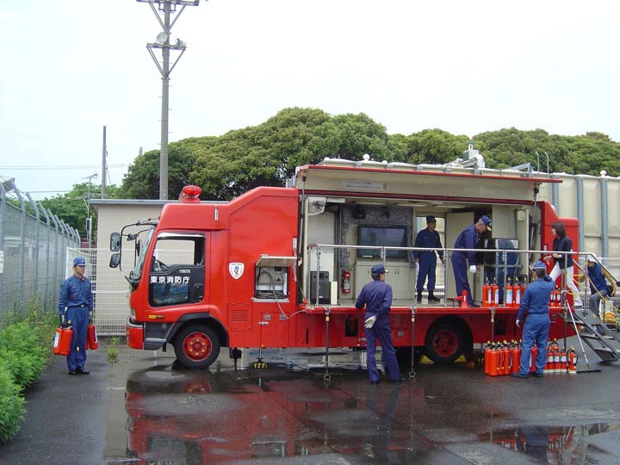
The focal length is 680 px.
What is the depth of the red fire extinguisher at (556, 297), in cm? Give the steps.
Endpoints: (555, 285), (554, 306)
Real size ≈ 40.4 cm
Apparent size = √((555 − 554)² + (306 − 285)²) = 21 px
Distance from the camera = focal length × real size / apparent size = 680 × 40.4 / 21 = 1308.2 cm
